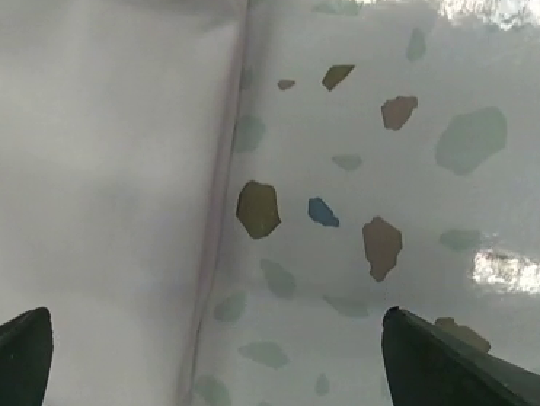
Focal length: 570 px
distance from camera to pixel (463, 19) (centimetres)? In camera coordinates, pixel (463, 19) has a depth of 16.4 cm.
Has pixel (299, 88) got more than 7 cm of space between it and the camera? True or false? True
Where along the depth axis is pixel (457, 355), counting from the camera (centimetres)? The distance from the camera to pixel (457, 355) is 10.8 cm.
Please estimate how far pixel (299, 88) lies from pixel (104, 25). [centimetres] The distance of pixel (299, 88) from pixel (104, 25) is about 6.4 cm.
